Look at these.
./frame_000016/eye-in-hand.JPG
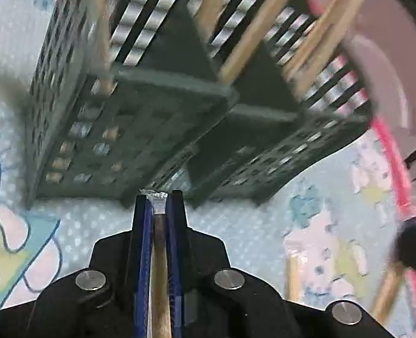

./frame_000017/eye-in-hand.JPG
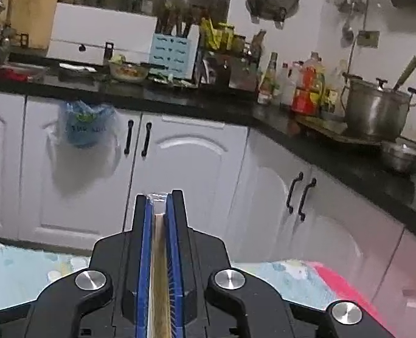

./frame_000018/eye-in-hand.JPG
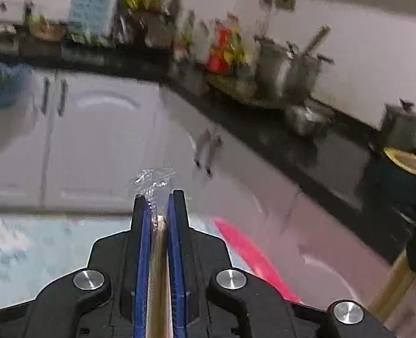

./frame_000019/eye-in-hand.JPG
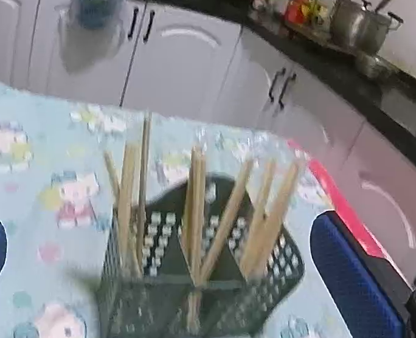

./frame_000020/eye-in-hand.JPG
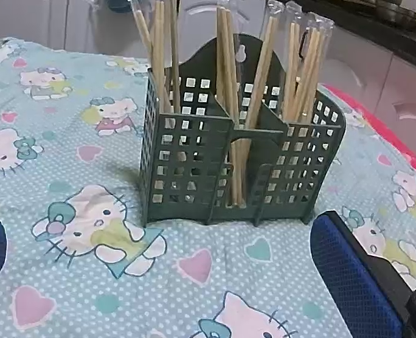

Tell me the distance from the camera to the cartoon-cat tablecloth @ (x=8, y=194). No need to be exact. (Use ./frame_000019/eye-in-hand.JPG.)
I'd say 0.44 m.

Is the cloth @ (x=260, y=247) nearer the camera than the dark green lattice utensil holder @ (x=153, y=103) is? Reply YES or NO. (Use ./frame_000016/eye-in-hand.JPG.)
NO

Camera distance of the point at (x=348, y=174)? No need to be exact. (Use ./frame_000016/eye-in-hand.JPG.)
0.38 m from the camera.

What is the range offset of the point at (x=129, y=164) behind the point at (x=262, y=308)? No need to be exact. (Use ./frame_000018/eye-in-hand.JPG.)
The point at (x=129, y=164) is farther by 1.44 m.

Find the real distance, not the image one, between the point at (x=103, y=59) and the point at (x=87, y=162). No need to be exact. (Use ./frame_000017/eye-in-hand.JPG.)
Around 0.64 m, point to point.

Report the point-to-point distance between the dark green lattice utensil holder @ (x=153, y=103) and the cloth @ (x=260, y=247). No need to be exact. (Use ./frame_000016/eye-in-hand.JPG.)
Looks like 0.16 m.

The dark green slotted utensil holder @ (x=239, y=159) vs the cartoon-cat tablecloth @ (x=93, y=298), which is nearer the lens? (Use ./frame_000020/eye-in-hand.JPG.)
The cartoon-cat tablecloth is nearer.

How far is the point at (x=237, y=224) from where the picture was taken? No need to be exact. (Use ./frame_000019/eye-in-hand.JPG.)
About 0.38 m from the camera.

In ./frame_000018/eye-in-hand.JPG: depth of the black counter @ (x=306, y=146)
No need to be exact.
0.93 m, roughly.

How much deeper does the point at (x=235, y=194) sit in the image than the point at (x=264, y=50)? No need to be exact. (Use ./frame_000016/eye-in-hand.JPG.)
Close to 0.07 m.

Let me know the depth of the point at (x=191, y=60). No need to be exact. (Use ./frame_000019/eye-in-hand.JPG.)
It's 1.49 m away.

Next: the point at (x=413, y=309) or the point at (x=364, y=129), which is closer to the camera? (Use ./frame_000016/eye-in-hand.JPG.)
Going with the point at (x=364, y=129).

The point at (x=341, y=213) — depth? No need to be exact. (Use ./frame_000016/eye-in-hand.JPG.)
It's 0.34 m away.

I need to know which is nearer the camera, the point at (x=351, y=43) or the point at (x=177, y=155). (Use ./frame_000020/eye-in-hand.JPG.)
I'd say the point at (x=177, y=155).

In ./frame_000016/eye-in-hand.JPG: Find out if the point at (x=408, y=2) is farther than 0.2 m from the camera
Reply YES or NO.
YES

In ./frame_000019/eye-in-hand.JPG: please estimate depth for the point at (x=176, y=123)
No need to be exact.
Roughly 0.76 m.

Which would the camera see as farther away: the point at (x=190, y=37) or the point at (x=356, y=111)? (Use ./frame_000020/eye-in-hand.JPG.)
the point at (x=190, y=37)

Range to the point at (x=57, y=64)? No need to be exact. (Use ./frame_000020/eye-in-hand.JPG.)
0.62 m.

